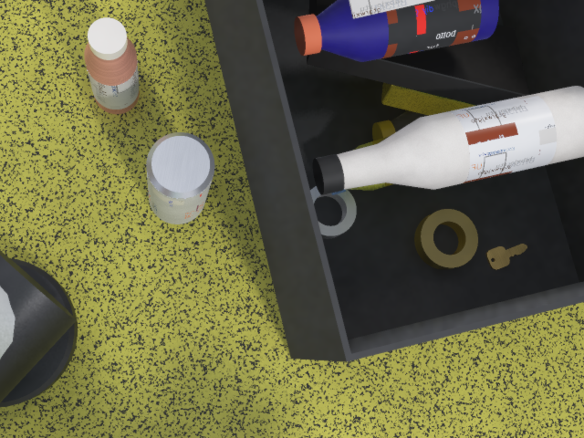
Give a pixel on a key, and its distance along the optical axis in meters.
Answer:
[503, 255], 0.768 meters

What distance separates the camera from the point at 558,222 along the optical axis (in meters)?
0.787

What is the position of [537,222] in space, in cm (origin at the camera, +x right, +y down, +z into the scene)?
(24.2, 0.3, 78.3)

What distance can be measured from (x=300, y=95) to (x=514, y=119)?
0.720ft

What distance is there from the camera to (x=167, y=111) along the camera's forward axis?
0.742 m

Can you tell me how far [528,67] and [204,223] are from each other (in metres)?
0.355

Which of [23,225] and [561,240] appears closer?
[23,225]

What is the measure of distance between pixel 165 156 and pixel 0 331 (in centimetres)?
17.7

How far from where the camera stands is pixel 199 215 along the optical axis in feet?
2.399

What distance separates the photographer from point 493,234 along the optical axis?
0.773m

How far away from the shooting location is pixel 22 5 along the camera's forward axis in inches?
28.98

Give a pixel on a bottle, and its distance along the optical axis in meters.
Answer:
[472,143], 0.620 meters

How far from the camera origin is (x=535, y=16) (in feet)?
2.473

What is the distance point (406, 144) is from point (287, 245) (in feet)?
0.403

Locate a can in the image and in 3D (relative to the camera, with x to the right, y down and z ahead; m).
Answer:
[179, 177], at (-0.087, -0.032, 0.598)

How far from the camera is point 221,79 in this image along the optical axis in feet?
2.482

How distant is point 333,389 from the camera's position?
72.5cm

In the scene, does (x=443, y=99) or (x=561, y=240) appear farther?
(x=561, y=240)

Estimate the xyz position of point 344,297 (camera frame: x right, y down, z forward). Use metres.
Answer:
(0.049, 0.073, 0.738)
